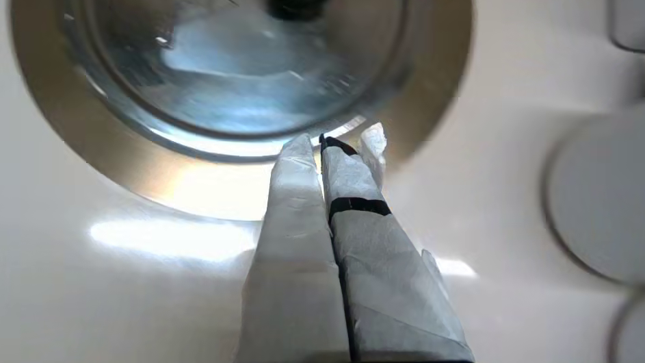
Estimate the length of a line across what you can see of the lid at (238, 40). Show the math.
Actual size: about 22.1 cm
Opposite edges: (70, 40), (410, 40)
Size in pixels = 410 - 70 = 340 px
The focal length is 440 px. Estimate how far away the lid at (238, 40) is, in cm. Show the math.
Distance from the camera = focal length * actual size / size in pixels = 440 * 22.1 / 340 = 28.6 cm
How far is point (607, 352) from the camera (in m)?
0.269
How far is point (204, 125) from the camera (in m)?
0.275
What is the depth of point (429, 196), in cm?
28.1
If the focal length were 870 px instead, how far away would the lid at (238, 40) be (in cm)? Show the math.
Distance from the camera = focal length * actual size / size in pixels = 870 * 22.1 / 340 = 56.5 cm
